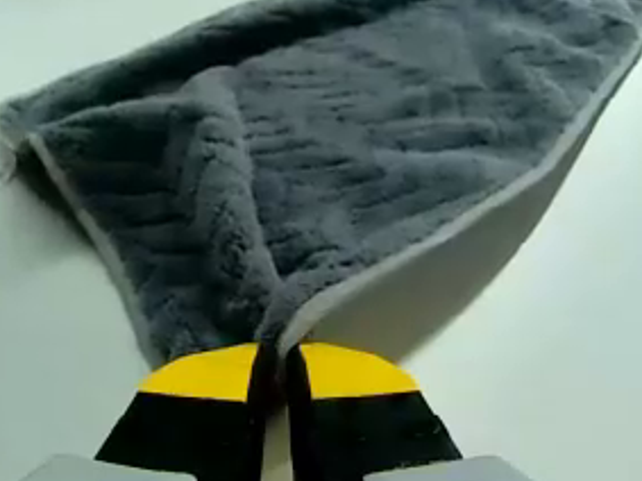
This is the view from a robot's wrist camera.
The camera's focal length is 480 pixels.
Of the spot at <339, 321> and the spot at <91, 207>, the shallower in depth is the spot at <339, 321>.
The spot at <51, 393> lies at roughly 14 cm from the camera.
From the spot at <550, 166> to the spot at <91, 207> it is 20 cm.
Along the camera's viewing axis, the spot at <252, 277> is 15 cm out.
